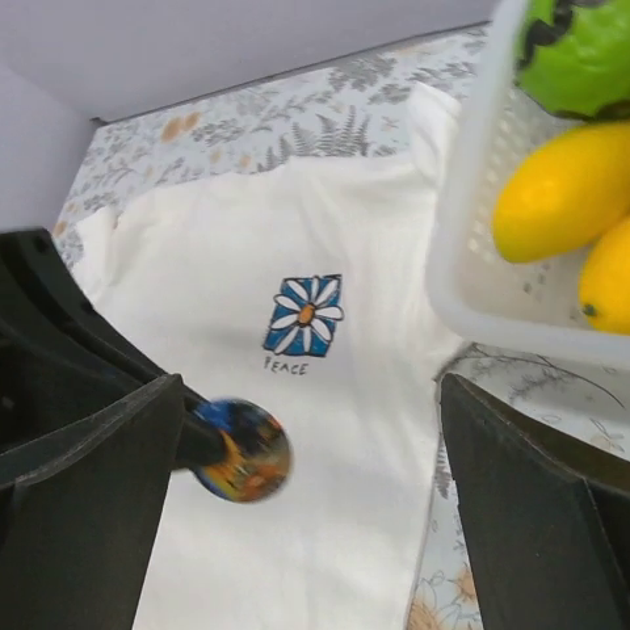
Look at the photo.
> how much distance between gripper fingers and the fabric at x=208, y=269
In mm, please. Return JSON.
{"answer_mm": 411}
